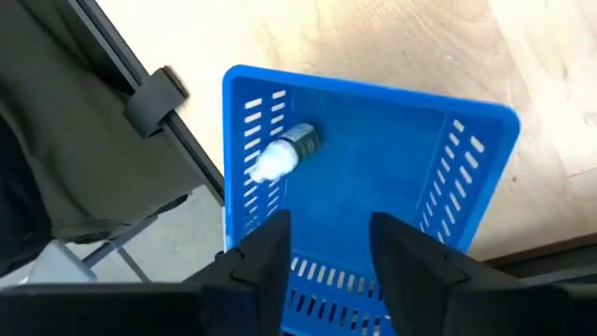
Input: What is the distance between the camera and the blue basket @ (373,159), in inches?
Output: The blue basket @ (373,159) lies at roughly 7.3 in from the camera.
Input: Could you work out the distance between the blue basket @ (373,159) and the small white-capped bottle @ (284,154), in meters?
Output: Going straight from the blue basket @ (373,159) to the small white-capped bottle @ (284,154) covers 0.059 m.
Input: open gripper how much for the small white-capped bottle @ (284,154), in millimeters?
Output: The real-world width of the small white-capped bottle @ (284,154) is close to 19 mm.
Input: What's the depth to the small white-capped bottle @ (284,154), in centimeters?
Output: The small white-capped bottle @ (284,154) lies at roughly 15.9 cm from the camera.
